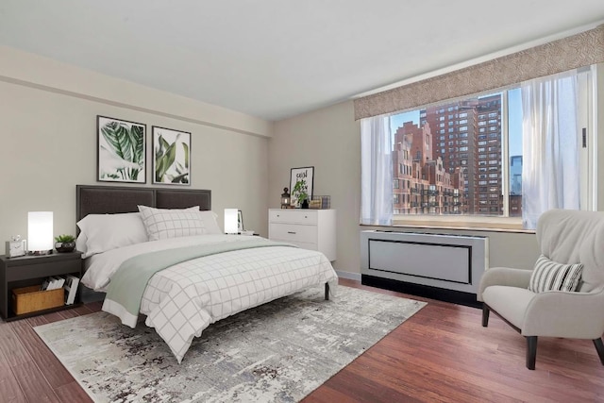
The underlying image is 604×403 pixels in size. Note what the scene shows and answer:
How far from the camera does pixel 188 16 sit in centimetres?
240

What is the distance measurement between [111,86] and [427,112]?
3745 millimetres

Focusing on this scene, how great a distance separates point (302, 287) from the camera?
2.86 meters

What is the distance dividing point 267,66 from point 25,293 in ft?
10.3

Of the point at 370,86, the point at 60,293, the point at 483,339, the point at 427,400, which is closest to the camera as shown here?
the point at 427,400

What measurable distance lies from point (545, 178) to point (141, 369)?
361 cm

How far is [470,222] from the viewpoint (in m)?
3.54

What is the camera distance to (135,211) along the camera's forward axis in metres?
3.83

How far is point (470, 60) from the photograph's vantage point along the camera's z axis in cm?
320

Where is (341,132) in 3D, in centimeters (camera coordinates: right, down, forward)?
(57, -99, 452)

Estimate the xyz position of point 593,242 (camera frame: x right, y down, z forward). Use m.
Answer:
(1.90, 0.26, 2.04)

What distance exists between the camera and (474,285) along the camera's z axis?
3166mm

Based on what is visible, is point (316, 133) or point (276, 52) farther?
point (316, 133)

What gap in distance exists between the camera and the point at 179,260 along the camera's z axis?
7.93 feet

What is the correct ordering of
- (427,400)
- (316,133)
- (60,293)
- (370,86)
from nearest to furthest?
(427,400) < (60,293) < (370,86) < (316,133)

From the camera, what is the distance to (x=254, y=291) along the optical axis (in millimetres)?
2428

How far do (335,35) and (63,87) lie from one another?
2.78 metres

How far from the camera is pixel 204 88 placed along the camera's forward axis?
3920 millimetres

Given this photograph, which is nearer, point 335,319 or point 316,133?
point 335,319

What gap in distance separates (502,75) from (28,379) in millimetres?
4441

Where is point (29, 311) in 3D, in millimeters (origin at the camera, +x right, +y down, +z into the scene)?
(-2439, 989, 2809)

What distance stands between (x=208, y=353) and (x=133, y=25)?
2582 millimetres

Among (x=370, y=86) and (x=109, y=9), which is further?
(x=370, y=86)
